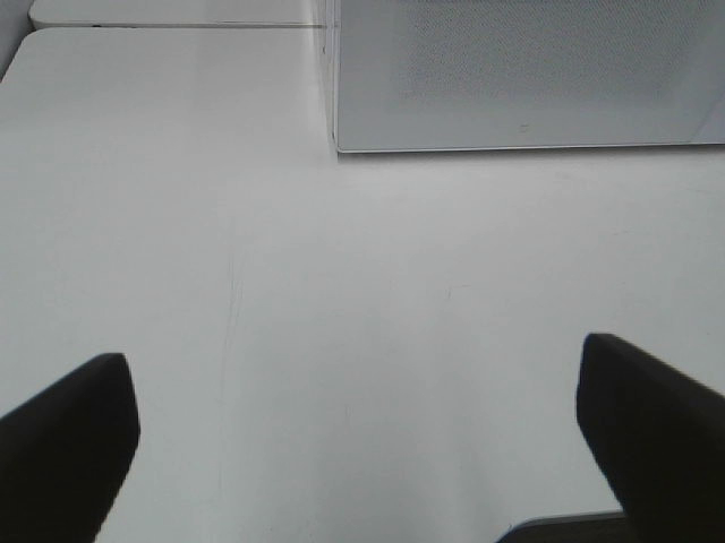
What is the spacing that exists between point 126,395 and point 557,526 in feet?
1.006

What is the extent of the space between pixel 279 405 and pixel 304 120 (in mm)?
307

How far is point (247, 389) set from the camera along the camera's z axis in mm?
385

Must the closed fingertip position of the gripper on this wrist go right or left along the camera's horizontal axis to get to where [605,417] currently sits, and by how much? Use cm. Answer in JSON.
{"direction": "right", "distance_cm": 4.8}

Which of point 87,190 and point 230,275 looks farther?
point 87,190

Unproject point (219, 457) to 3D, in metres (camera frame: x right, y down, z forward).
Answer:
(-0.089, 0.133, 0.355)

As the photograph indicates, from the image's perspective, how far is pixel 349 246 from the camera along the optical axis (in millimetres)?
469

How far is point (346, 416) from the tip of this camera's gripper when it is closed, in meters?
0.266

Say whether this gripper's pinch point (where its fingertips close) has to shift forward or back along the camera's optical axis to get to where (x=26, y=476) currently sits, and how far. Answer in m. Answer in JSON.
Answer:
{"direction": "back", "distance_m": 0.037}

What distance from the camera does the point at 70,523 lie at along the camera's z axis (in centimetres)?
9.5

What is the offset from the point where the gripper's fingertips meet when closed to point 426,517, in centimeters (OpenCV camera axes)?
(4.0, 13.0, 21.6)

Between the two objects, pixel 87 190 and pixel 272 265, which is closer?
pixel 272 265

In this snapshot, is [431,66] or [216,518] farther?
[431,66]

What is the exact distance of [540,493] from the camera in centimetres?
34.8

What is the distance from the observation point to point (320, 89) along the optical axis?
1.991 feet

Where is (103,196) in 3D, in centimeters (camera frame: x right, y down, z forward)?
(-22.6, -4.5, 49.6)

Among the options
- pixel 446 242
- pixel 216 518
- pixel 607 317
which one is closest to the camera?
pixel 216 518

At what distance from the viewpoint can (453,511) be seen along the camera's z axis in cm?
33.9

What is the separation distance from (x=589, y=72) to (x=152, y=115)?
1.362ft

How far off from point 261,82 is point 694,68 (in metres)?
0.416

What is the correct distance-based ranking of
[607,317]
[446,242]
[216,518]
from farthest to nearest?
[446,242] > [607,317] > [216,518]

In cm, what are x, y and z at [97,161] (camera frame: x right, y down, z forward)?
(-24.4, -8.0, 52.4)

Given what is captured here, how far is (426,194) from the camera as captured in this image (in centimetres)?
51.1

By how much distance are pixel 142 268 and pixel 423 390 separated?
9.43 inches

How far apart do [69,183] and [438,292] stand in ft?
1.117

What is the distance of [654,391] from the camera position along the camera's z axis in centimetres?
9.4

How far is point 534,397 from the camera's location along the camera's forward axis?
38.8 centimetres
